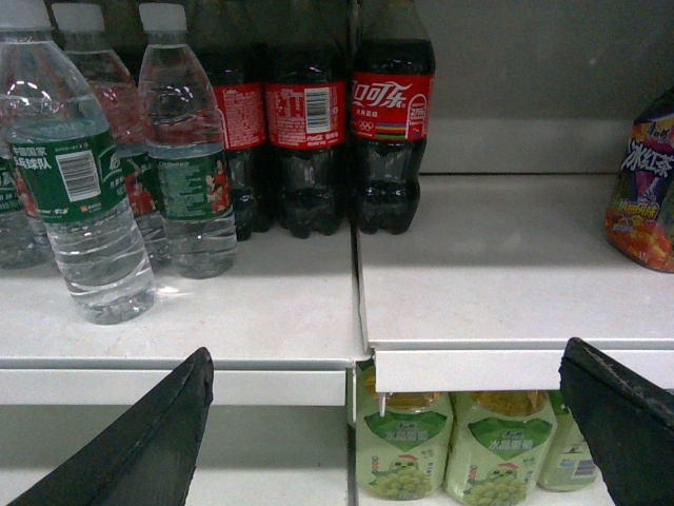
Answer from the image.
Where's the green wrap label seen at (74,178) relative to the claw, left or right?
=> Left!
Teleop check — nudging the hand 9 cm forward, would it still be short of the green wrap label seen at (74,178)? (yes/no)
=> yes
